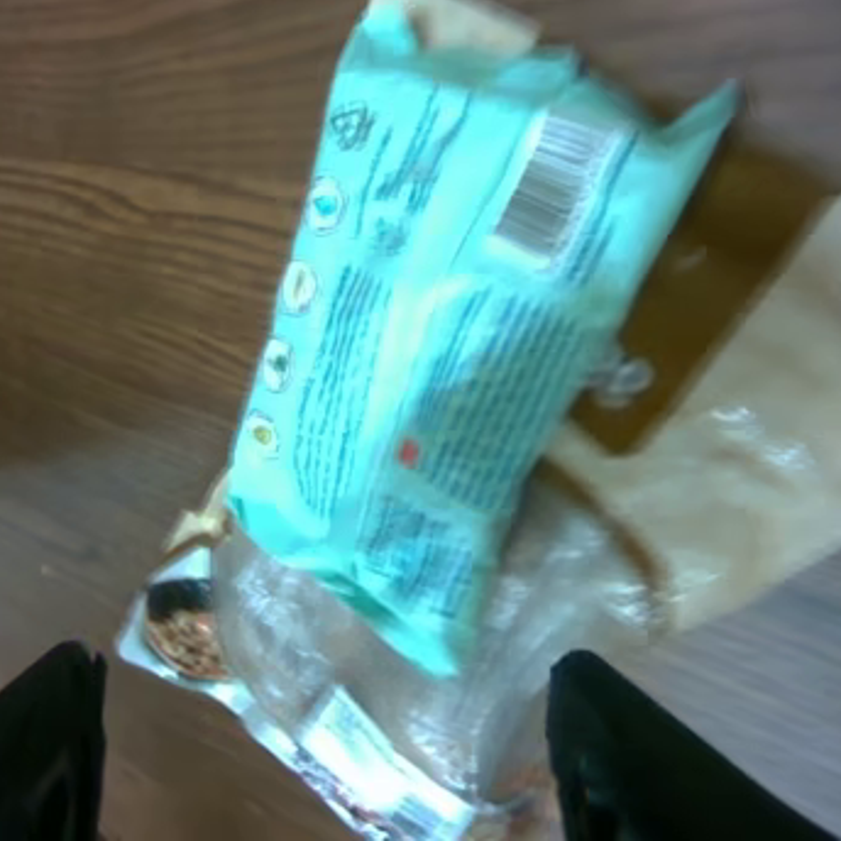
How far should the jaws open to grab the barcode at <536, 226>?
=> 13 millimeters
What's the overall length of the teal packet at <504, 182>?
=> 130 millimeters
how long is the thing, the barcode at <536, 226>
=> 26 millimeters
